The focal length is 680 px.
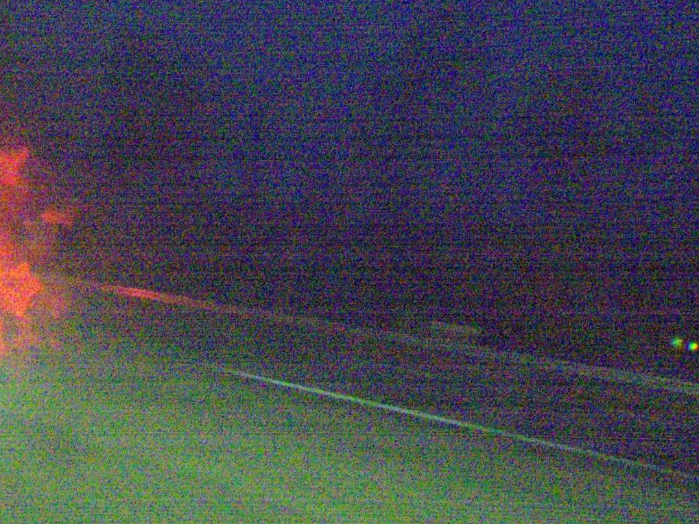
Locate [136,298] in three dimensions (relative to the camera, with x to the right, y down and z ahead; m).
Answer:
(-8.75, 1.45, 26.80)

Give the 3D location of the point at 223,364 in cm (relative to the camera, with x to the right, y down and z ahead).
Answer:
(-206, 161, 1085)

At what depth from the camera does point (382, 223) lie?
153 feet

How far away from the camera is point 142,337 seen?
13.6 metres

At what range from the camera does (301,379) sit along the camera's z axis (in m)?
9.89

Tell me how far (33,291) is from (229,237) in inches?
476

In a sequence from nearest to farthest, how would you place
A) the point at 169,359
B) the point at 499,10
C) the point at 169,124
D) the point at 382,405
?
the point at 499,10 → the point at 382,405 → the point at 169,359 → the point at 169,124

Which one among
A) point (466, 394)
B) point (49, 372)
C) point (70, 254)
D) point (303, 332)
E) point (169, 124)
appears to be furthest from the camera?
point (169, 124)

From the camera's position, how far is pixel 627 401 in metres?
19.1

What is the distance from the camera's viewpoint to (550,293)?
27.9 meters

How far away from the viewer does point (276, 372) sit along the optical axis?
33.2ft

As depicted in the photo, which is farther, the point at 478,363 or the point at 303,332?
the point at 303,332

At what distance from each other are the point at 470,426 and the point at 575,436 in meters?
1.38

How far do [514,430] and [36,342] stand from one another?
6.91m

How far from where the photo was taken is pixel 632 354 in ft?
88.3

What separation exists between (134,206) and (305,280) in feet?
62.2

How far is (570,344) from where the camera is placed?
25.8 m

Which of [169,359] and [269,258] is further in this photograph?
[269,258]

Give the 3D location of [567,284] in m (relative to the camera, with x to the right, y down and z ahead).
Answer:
(7.69, 0.82, 26.00)

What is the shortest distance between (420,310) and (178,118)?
98.4 feet

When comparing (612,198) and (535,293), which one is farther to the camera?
(612,198)

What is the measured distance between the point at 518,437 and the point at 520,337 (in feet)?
65.7

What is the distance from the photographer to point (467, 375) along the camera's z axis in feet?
68.2
